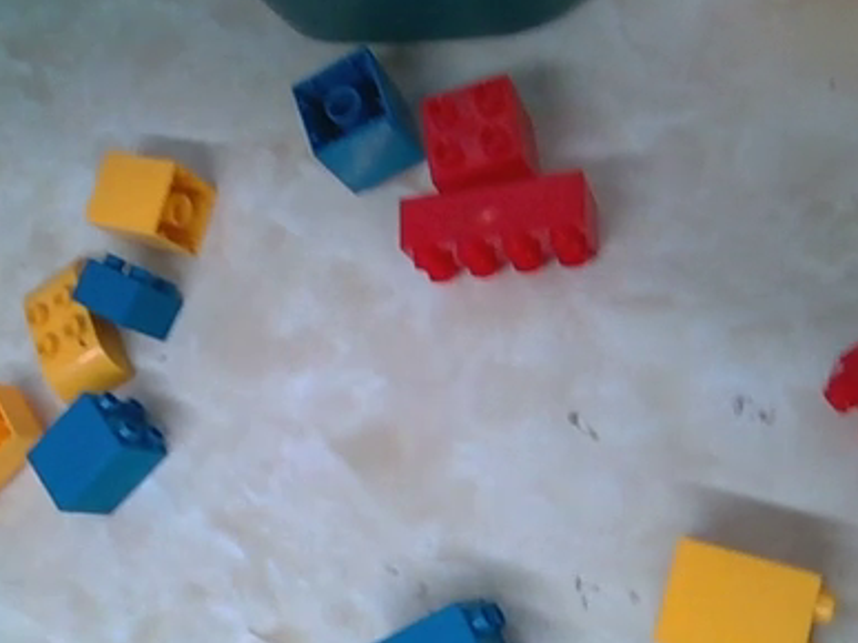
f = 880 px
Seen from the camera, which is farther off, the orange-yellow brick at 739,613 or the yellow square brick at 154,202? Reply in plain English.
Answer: Comparing the orange-yellow brick at 739,613 with the yellow square brick at 154,202, the object at greater depth is the yellow square brick.
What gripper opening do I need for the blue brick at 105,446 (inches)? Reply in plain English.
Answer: To fit around the blue brick at 105,446, the fingers should spread 2.0 inches.
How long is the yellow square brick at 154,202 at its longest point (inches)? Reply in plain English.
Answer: Measured along its longest side, the yellow square brick at 154,202 is about 1.9 inches.
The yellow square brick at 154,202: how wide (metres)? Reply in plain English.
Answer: Measured across, the yellow square brick at 154,202 comes to 0.033 metres.
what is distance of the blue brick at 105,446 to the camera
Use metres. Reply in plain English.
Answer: The z-distance from the camera to the blue brick at 105,446 is 0.341 metres.
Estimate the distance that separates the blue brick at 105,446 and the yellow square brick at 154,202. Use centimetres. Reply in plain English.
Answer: A string stretched from the blue brick at 105,446 to the yellow square brick at 154,202 would measure 10.0 centimetres.
